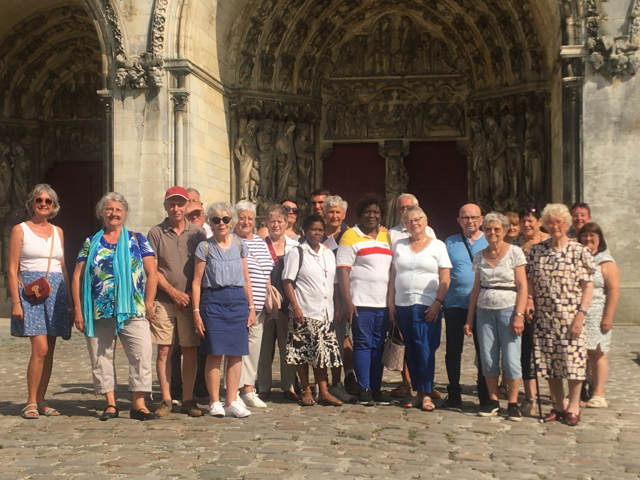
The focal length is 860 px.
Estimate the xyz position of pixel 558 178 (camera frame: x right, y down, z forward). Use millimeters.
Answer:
(3513, -902, 12727)

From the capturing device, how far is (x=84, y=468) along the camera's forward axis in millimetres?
4586

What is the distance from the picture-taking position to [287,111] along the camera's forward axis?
15109mm

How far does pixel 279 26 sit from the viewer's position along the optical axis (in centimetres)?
1462

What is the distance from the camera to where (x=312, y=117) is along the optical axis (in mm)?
15586

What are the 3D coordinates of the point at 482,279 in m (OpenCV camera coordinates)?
(1.17, 0.28, 6.20)

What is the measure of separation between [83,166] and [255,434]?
13.5 metres

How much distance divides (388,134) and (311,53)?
2.09 meters

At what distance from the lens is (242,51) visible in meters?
14.3

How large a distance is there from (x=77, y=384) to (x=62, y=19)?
424 inches

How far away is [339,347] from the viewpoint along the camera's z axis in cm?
702

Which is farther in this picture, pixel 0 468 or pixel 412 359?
pixel 412 359

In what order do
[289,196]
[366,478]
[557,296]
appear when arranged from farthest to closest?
[289,196] → [557,296] → [366,478]

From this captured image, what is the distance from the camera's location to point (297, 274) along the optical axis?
21.8 ft

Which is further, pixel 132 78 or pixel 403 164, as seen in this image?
pixel 403 164

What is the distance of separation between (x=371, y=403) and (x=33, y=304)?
102 inches

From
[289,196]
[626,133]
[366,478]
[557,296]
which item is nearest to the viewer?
[366,478]

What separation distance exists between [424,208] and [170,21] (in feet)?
19.3

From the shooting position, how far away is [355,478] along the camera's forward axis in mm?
4371

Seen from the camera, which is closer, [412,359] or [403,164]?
[412,359]

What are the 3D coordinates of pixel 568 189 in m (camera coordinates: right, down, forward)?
(3.43, -0.70, 11.94)

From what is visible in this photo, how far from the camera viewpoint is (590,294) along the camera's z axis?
5.88 meters

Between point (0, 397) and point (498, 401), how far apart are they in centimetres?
397
